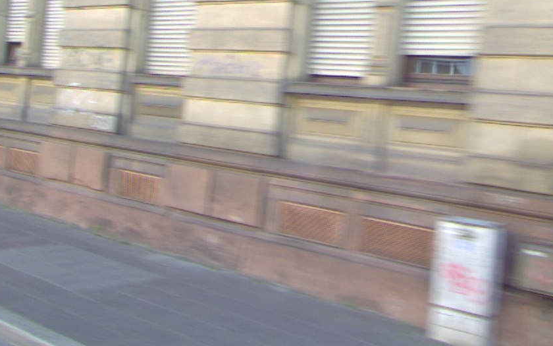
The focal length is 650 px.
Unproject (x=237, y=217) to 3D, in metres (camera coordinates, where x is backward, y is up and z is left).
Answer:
(-6.94, -0.45, 0.38)

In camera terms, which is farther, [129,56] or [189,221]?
[129,56]

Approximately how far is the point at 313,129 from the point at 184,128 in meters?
1.78

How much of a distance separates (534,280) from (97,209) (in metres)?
5.70

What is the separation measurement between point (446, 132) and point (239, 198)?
2410 mm

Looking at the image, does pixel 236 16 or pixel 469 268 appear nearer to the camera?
pixel 469 268

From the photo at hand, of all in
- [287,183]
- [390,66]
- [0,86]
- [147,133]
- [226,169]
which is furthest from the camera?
[0,86]

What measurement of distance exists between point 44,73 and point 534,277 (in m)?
7.70

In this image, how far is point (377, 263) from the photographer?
18.7 feet

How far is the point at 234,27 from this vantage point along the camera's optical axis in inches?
283

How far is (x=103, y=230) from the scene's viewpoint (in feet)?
27.3

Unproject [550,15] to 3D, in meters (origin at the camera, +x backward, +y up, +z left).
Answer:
(-4.78, 1.18, -2.13)

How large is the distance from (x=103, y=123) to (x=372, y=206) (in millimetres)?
4312

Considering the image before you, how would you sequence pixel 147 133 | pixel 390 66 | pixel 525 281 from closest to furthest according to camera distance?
pixel 525 281
pixel 390 66
pixel 147 133

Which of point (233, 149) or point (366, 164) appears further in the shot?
point (233, 149)

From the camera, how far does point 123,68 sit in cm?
863

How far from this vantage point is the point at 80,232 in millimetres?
8577

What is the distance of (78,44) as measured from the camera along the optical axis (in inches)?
361

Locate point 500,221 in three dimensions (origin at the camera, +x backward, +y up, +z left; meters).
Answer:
(-4.92, -0.37, -1.76)

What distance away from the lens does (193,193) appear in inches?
291

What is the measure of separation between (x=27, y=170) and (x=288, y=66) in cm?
497

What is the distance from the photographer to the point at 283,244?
6432 millimetres

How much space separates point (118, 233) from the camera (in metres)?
8.16
